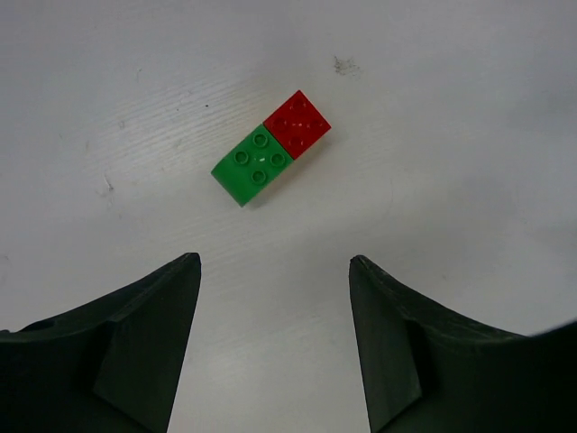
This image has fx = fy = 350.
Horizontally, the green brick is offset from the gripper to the left.
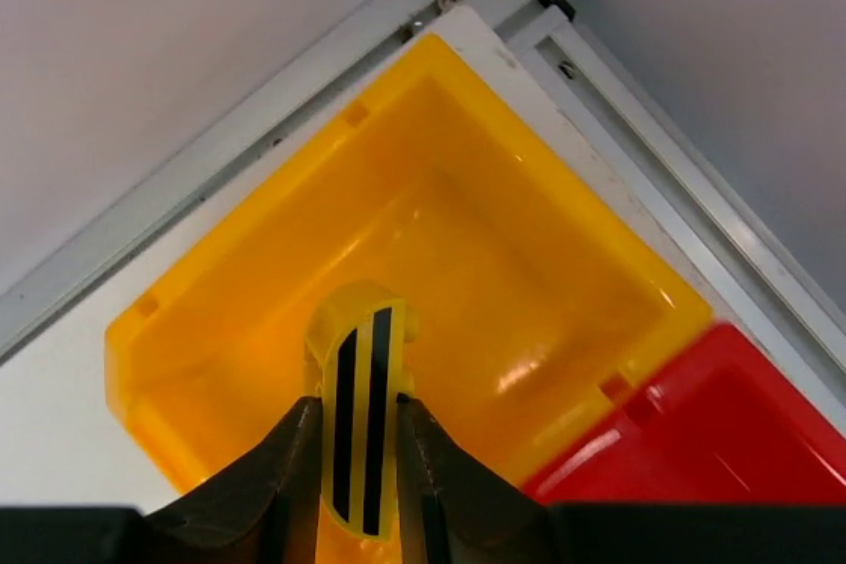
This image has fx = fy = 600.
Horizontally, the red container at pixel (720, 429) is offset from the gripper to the right.
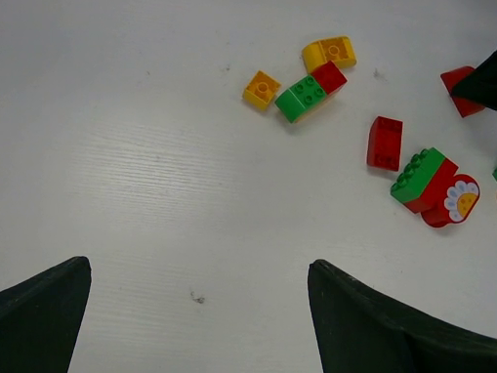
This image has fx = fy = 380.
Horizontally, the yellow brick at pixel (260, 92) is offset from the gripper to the right.
